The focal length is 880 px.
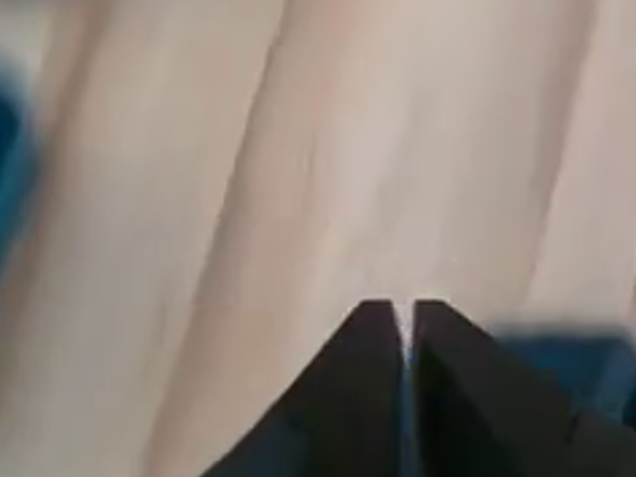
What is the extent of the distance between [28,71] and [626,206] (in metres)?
0.28

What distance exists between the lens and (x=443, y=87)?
39.8 cm

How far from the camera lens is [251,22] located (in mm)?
393

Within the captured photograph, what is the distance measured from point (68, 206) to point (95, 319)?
5.0 cm

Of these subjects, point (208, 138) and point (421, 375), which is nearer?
point (421, 375)

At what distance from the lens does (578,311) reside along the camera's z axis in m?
0.39

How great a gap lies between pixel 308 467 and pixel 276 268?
0.32 m

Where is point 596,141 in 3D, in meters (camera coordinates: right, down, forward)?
(0.130, -0.045, 0.402)

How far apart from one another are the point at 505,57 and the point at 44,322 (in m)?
0.24

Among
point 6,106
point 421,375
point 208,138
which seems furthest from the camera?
point 208,138

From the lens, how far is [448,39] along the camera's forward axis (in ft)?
1.31

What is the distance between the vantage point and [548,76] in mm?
403

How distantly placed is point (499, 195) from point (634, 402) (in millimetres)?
107

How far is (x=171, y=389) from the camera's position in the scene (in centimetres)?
37.5

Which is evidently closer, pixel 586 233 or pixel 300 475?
pixel 300 475

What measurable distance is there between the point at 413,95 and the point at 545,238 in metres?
0.09

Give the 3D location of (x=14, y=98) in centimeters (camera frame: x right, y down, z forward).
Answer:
(-11.9, -5.5, 34.1)

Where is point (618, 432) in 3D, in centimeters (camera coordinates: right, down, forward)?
(2.5, 1.6, 7.2)

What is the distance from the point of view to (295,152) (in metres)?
0.39

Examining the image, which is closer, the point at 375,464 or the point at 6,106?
the point at 375,464

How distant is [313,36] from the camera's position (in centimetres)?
39.5

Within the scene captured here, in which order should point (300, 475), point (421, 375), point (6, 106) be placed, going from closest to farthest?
1. point (300, 475)
2. point (421, 375)
3. point (6, 106)

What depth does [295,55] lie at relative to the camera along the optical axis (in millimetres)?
394
